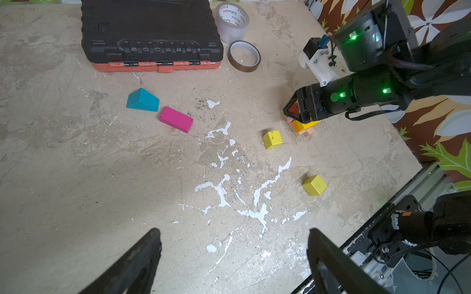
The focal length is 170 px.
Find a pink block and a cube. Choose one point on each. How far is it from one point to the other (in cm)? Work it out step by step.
Pink block: at (172, 117), depth ~ 33.0 cm
Cube: at (314, 185), depth ~ 34.9 cm
Difference in the image plane ~ 32.1 cm
Depth difference = 34.9 - 33.0 = 1.9 cm
Total distance = sqrt(difference in the image plane**2 + depth difference**2) = sqrt(32.1**2 + 1.9**2) = 32.2 cm
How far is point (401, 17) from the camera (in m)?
0.200
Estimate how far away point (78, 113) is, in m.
0.300
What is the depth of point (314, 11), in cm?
71.6
